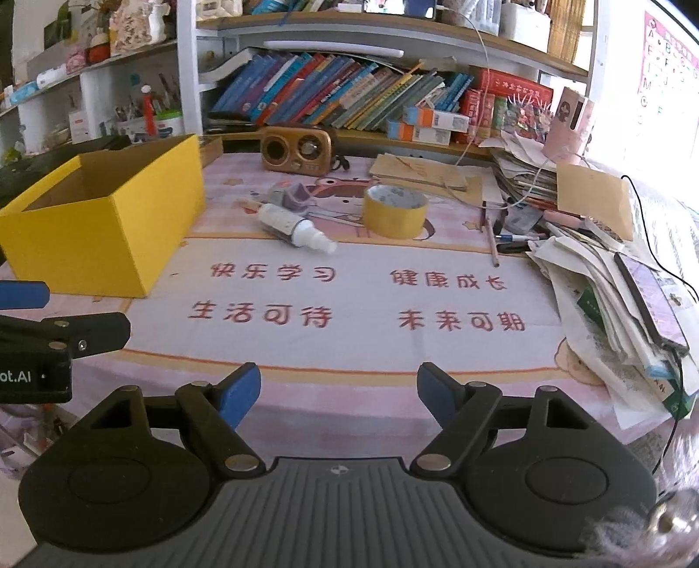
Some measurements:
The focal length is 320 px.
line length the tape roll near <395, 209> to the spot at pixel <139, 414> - 36.1 cm
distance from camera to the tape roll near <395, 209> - 38.2 cm
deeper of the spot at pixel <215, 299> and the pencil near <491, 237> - the pencil near <491, 237>
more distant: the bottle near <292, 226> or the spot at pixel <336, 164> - the spot at pixel <336, 164>
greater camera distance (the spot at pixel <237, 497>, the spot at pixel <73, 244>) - the spot at pixel <73, 244>
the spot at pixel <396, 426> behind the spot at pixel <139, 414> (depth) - 15.2 cm
